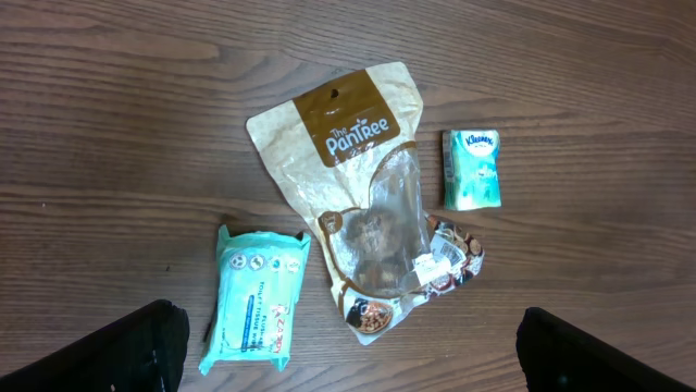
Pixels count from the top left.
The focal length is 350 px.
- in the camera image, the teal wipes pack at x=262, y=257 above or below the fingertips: Above.
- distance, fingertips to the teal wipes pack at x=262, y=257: 21.1 centimetres.
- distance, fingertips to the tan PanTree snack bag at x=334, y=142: 20.6 centimetres.
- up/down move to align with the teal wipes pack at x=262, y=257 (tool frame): Down: 10.2 centimetres.
